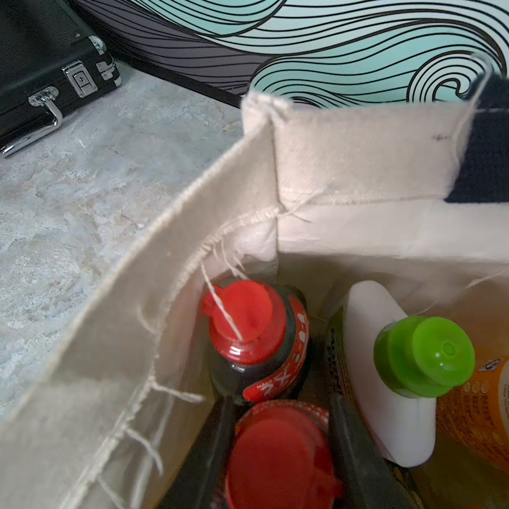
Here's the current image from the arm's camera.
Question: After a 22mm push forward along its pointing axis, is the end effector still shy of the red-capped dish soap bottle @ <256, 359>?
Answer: no

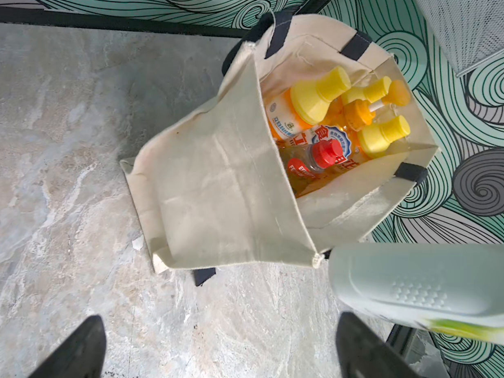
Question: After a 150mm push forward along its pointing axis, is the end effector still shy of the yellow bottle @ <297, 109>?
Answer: yes

